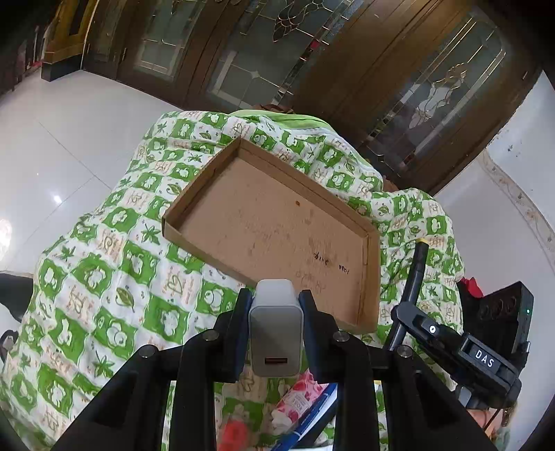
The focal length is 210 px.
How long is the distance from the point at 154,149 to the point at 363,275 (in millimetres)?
443

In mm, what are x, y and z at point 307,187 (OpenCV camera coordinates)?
(58, -88, 358)

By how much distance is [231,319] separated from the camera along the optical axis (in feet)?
0.30

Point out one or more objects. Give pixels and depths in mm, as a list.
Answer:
- quilted printed cloth (104, 277): 157 mm

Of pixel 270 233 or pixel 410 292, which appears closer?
pixel 410 292

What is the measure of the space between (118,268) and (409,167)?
133.7cm

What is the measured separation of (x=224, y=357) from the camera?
71 millimetres

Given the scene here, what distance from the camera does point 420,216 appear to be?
0.35 metres

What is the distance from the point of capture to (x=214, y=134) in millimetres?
328

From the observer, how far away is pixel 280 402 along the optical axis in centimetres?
18.1

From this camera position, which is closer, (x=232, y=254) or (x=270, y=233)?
(x=232, y=254)

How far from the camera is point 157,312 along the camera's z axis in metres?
0.17

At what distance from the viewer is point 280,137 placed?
353mm

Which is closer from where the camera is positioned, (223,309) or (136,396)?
(136,396)

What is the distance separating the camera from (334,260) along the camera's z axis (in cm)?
32.9

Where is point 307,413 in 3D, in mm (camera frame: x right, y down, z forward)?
(37, 193, 174)

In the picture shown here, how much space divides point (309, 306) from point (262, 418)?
17.1cm

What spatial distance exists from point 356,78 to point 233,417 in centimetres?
124.3
